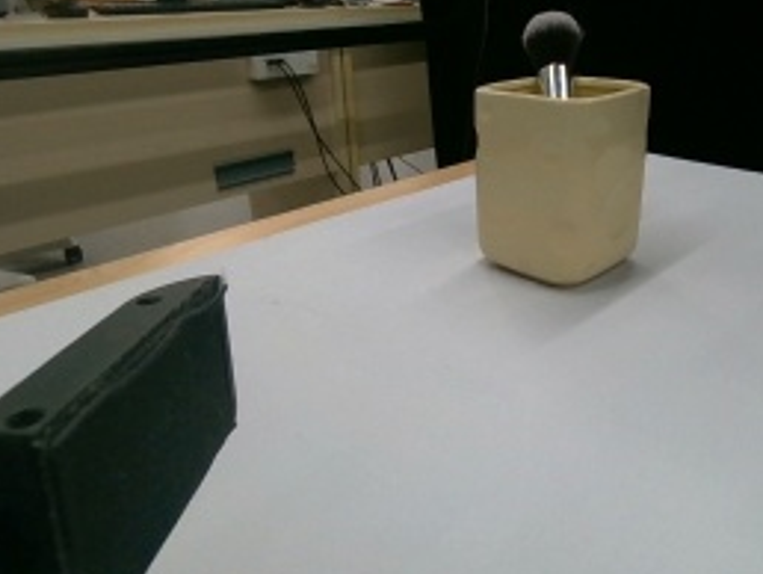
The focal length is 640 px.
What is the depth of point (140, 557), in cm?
7.2
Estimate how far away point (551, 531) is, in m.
0.209
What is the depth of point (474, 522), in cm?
21.3
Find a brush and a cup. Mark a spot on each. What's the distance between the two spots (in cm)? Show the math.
Brush: pixel (554, 31), depth ≈ 39.6 cm
Cup: pixel (563, 149), depth ≈ 34.0 cm
Gap across the image ≈ 8.3 cm
Depth gap = 39.6 − 34.0 = 5.6 cm
Distance = √(gap across the image² + depth gap²) = √(8.3² + 5.6²) = 10.0 cm
